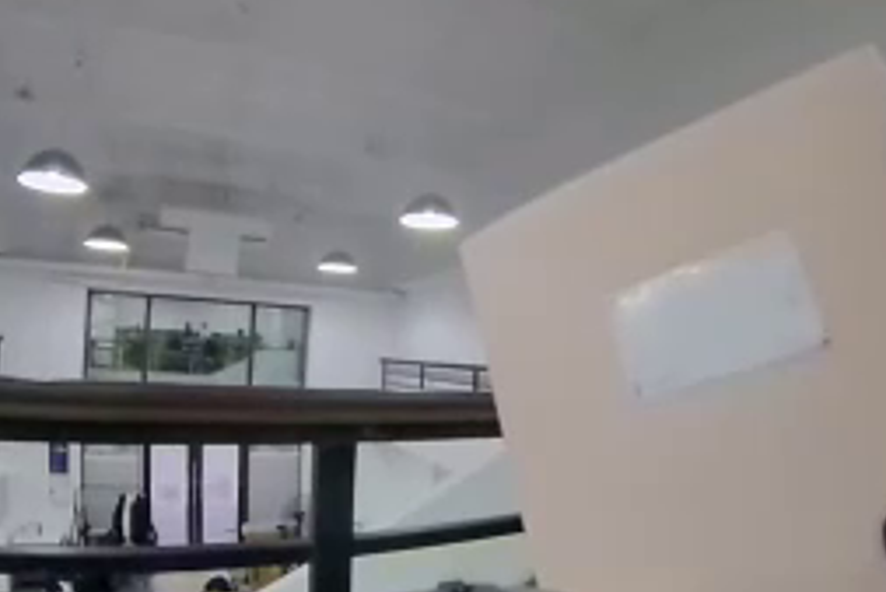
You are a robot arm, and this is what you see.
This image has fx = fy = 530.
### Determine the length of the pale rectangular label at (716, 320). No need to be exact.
I'd say 9 centimetres.

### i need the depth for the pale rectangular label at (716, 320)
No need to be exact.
Roughly 23 centimetres from the viewpoint.

